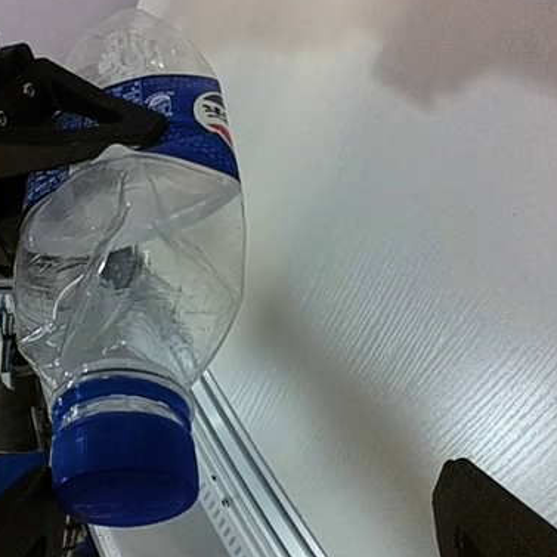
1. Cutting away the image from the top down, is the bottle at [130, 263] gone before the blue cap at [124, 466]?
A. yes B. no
A
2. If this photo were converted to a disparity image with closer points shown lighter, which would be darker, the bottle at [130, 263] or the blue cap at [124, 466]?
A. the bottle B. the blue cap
A
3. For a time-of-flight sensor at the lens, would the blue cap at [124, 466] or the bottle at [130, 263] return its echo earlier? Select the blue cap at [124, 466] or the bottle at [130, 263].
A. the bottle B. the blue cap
B
